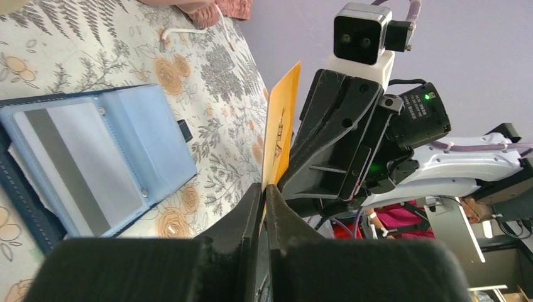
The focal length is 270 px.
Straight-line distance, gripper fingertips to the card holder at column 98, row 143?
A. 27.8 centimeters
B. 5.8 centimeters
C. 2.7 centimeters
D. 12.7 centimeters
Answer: D
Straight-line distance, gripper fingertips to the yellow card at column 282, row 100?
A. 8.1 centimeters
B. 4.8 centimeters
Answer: B
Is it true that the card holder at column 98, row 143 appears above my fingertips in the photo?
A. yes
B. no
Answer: A
